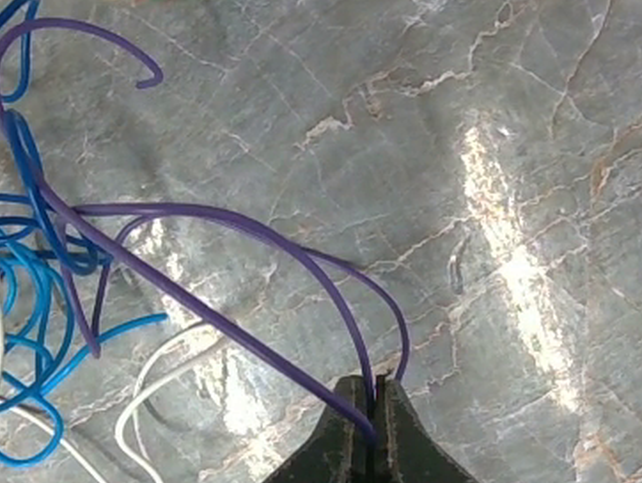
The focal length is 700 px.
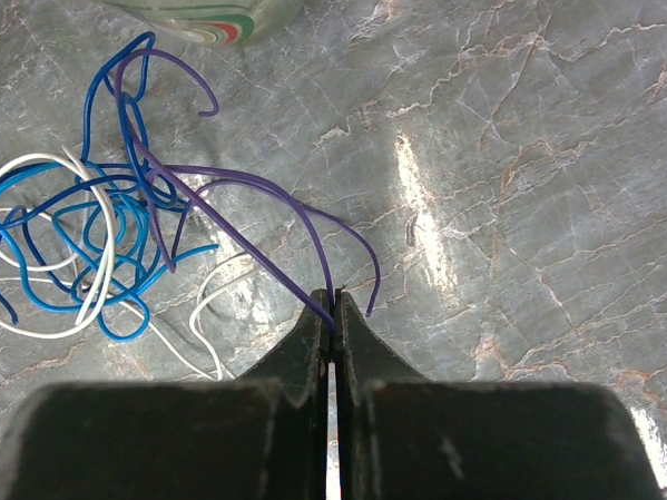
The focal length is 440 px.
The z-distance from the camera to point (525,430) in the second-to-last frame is 20.1 centimeters.
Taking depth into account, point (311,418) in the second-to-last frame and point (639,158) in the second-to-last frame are 11.9 centimeters apart.
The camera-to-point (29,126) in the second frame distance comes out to 18.5 centimeters.
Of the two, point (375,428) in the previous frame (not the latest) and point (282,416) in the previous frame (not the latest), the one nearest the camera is point (375,428) in the previous frame (not the latest).
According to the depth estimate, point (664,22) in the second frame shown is 16.2 centimeters from the camera.
